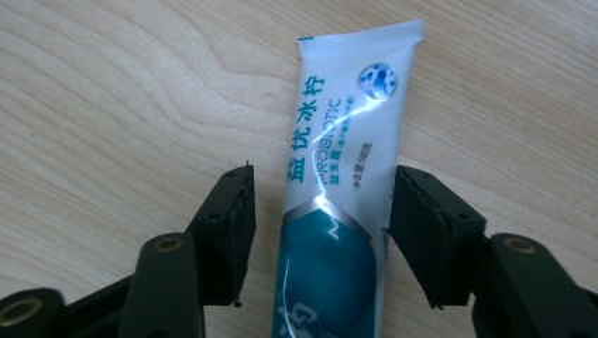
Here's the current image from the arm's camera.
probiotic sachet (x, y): (346, 162)
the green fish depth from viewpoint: Not visible
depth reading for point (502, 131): 12.0 centimeters
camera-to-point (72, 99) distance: 12.3 centimeters
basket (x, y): Not found
